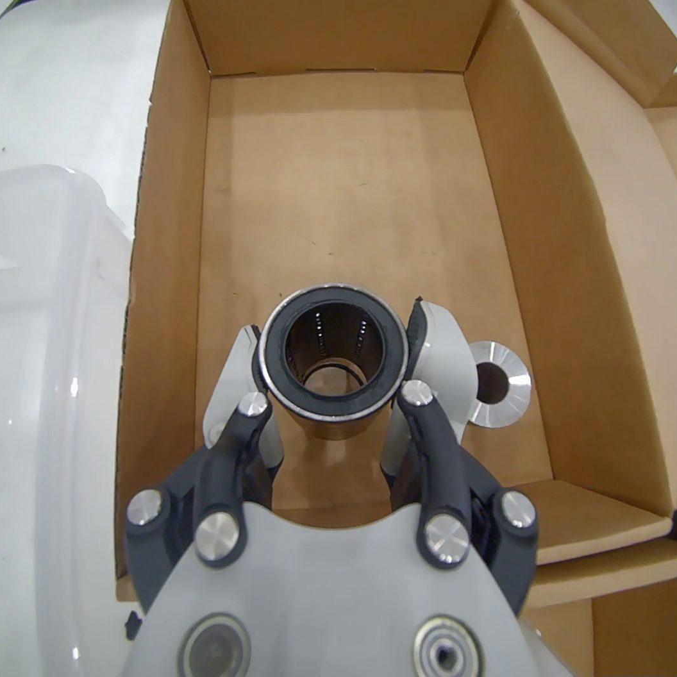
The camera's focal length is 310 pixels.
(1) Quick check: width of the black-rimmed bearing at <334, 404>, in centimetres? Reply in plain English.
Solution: The black-rimmed bearing at <334, 404> is approximately 5.2 cm in width.
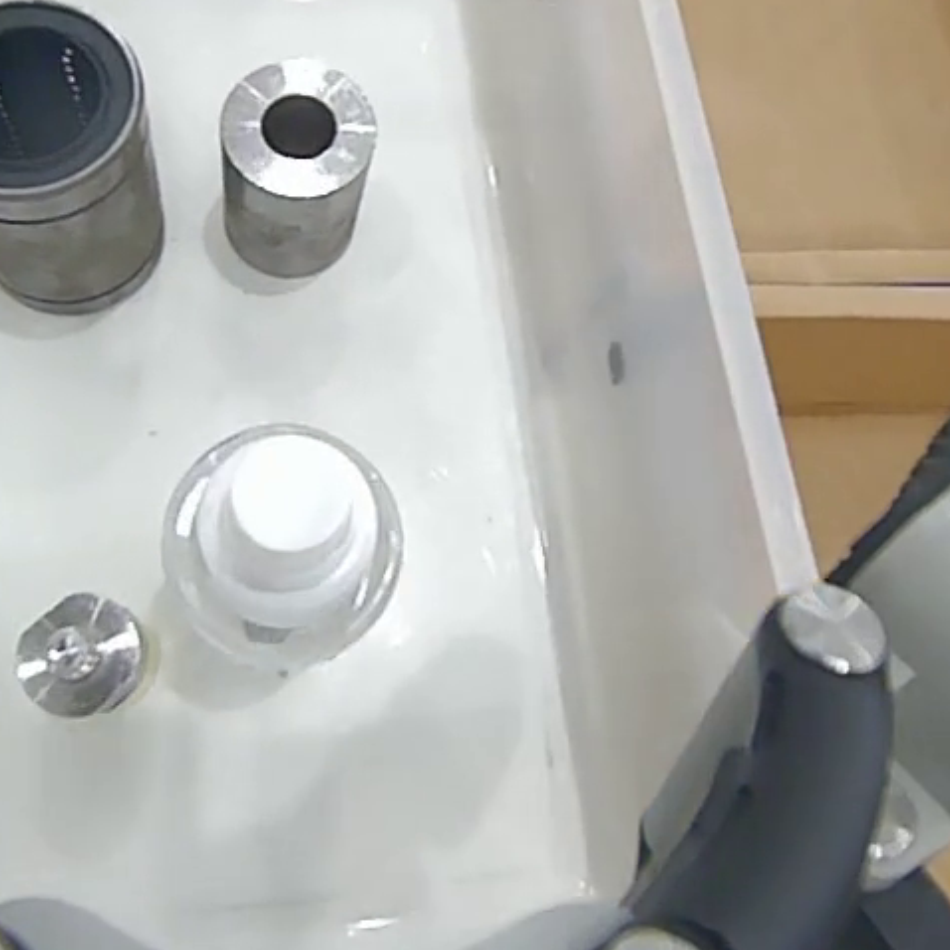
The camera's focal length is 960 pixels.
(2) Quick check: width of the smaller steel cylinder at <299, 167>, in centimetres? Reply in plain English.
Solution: The smaller steel cylinder at <299, 167> is approximately 3.5 cm in width.
